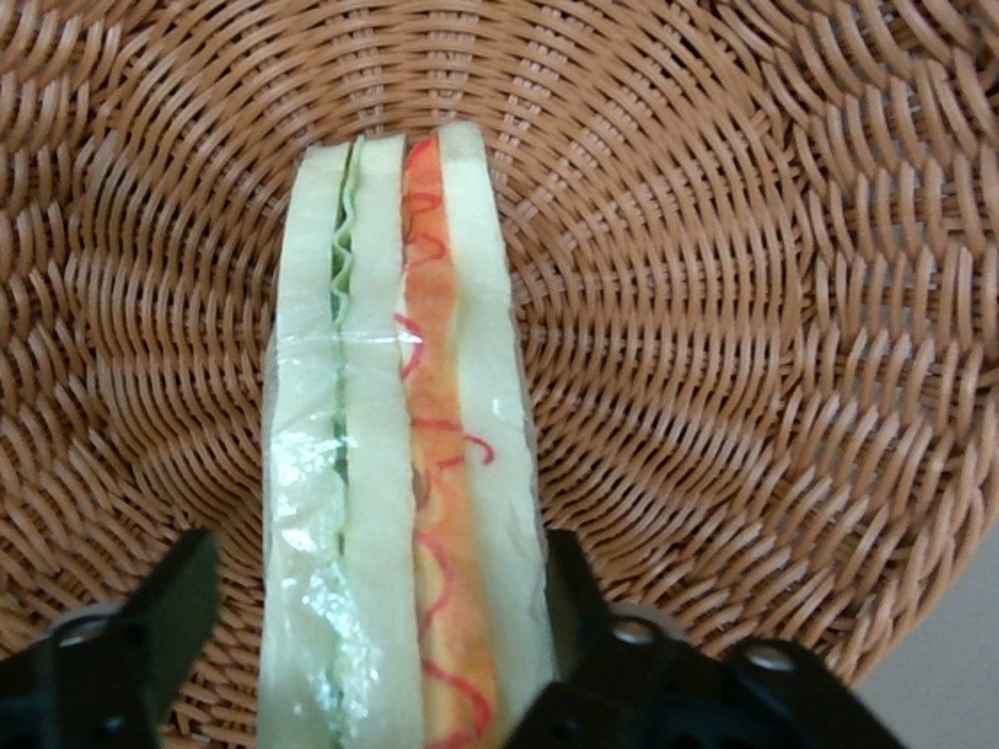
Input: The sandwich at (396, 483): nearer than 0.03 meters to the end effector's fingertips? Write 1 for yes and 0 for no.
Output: 0
